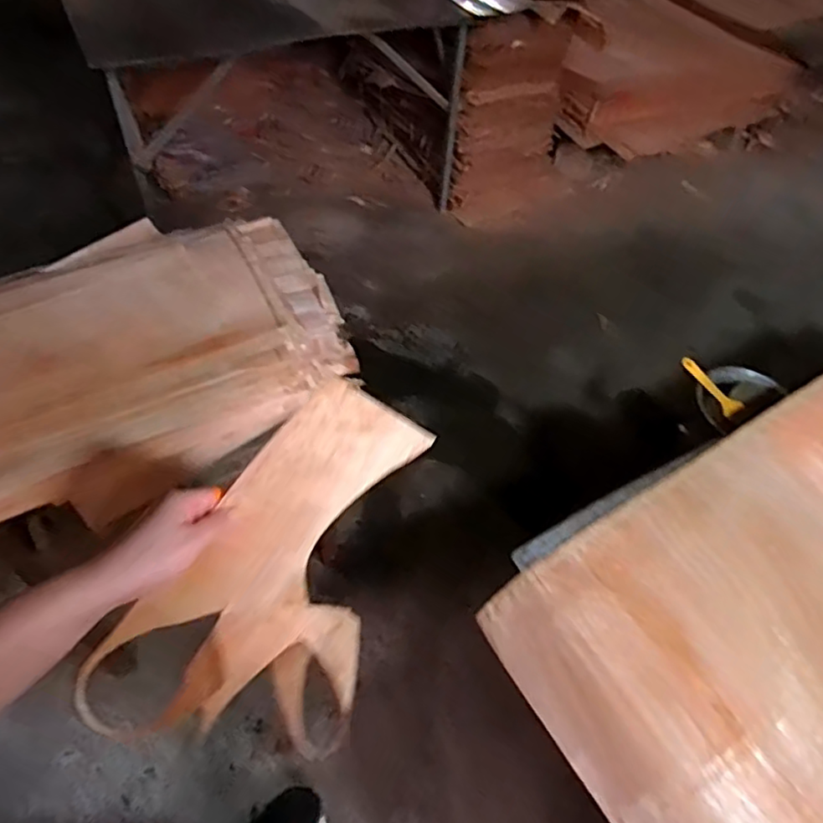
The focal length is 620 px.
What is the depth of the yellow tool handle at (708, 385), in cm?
113.0
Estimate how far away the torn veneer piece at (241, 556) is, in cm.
57.5
